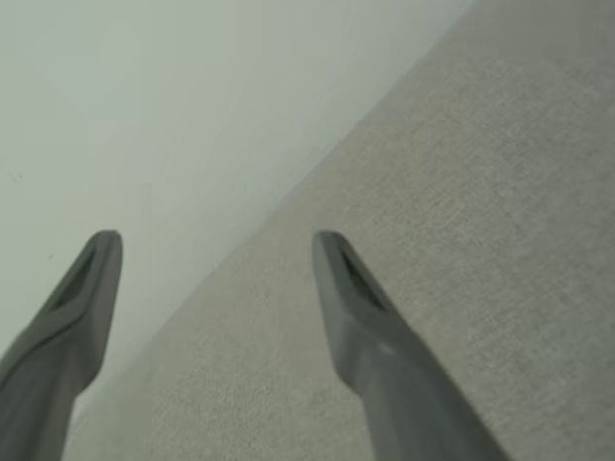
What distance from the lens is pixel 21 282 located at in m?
0.709

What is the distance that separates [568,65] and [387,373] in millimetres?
250

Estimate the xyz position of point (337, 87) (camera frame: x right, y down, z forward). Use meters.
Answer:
(0.034, -0.171, 0.584)

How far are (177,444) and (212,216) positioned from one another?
0.355 metres

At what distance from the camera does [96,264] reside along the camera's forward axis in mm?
89

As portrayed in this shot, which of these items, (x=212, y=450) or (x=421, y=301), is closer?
(x=421, y=301)

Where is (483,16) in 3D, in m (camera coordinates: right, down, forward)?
(0.126, -0.156, 0.372)

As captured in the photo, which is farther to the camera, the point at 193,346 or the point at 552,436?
the point at 193,346

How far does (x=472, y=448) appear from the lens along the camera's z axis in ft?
0.219

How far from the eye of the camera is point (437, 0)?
54.2 centimetres

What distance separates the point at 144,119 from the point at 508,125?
0.441 metres

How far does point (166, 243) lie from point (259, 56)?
11.82 inches

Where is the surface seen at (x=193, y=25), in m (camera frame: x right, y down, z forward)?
(-0.127, -0.234, 0.526)

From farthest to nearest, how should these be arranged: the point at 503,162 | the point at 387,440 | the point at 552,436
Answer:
the point at 503,162, the point at 552,436, the point at 387,440

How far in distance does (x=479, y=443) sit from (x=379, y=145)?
0.323 meters

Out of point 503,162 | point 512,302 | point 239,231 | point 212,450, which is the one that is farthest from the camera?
point 239,231

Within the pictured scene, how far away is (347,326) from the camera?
3.36 inches

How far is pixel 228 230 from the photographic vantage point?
2.239 ft

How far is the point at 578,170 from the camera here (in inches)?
9.06

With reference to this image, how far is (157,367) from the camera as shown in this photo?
494mm

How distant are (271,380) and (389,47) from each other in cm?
41.0

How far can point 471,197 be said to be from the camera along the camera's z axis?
0.885 feet

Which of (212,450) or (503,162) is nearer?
(503,162)
